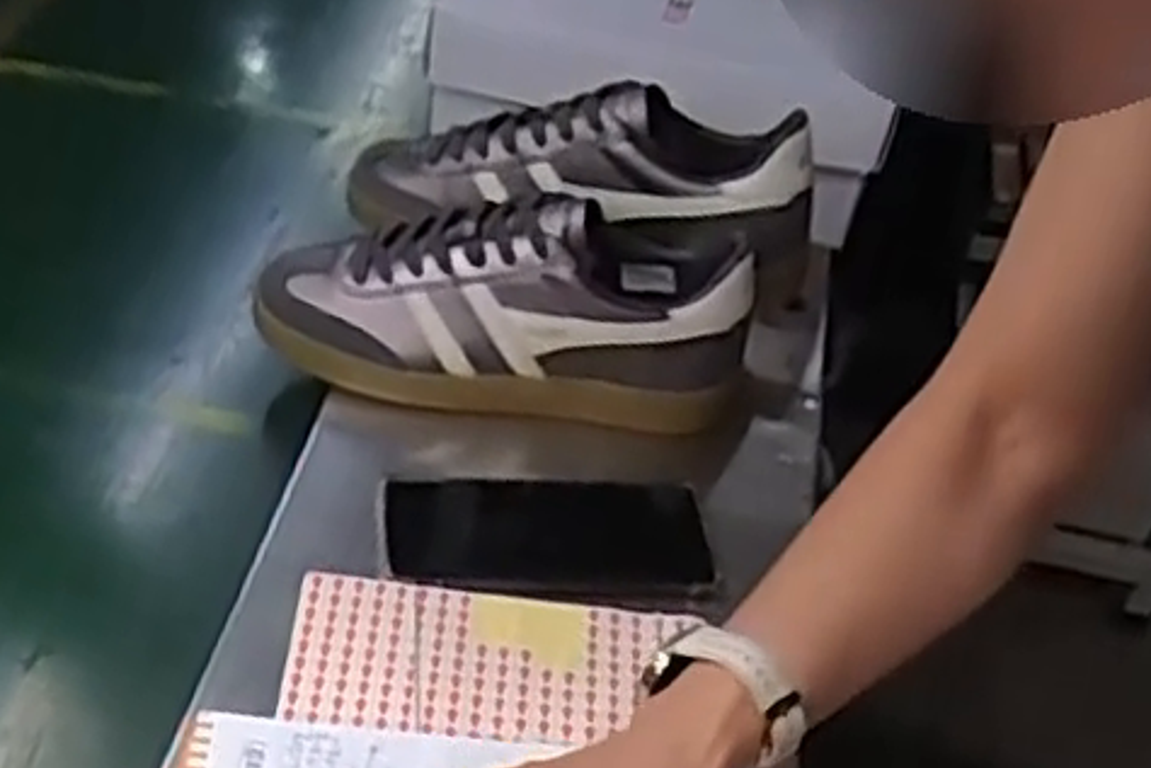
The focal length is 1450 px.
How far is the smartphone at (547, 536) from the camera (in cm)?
72.0
